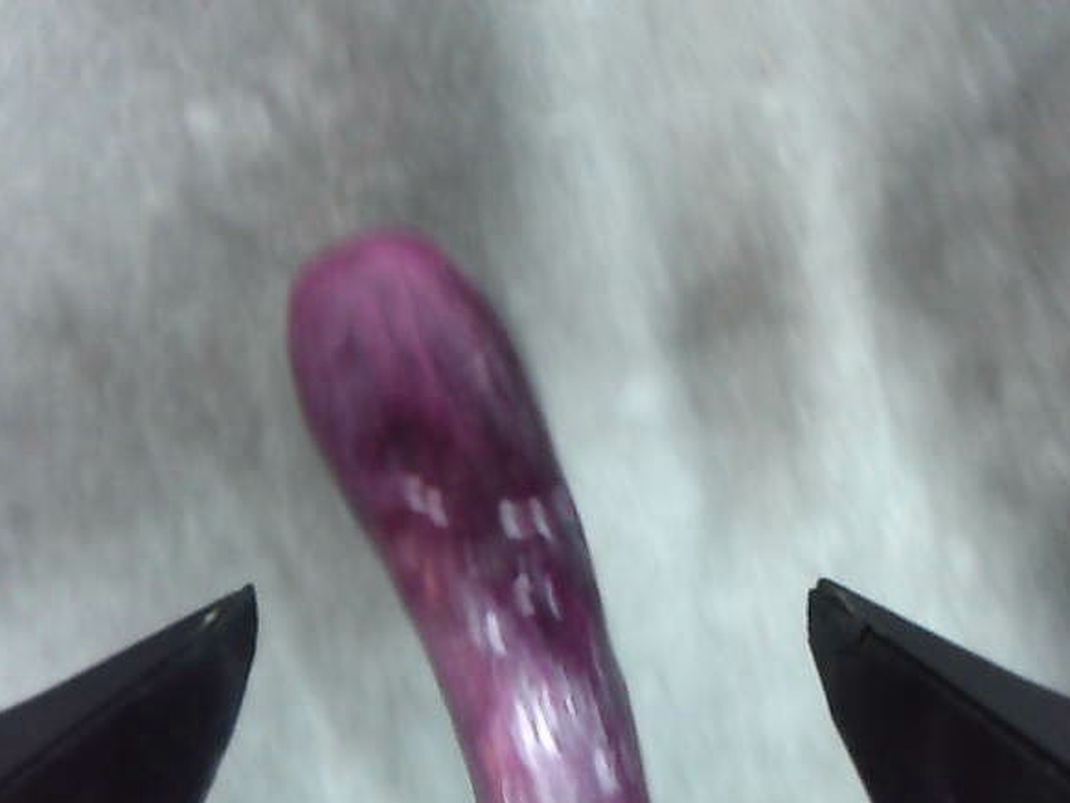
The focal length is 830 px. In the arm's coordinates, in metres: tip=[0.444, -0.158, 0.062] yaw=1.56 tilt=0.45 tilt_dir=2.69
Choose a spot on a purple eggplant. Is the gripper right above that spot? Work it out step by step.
Purple eggplant: pixel (421, 412)
Spot straight below the gripper: (525, 603)
Gap right in the picture ≈ -0.018 m
Gap up in the picture ≈ 0.032 m
Picture right, in the arm's axes = (cos(yaw), sin(yaw)) = (cos(1.56), sin(1.56)) = (0.011, 1.000)
Picture up, in the arm's axes = (-sin(yaw), cos(yaw)) = (-1.000, 0.011)
Move = gap right × picture right + gap up × picture up = -0.018 × (0.011, 1.000) + 0.032 × (-1.000, 0.011) = (-0.032, -0.018) m
New position = tip + move = (0.444, -0.158) + (-0.032, -0.018) = (0.412, -0.176) m
Length of the move = √((-0.032)² + (-0.018)²) = 0.037 m
Lined up (within 0.02 m)? 0.037 ≥ 0.02, so no
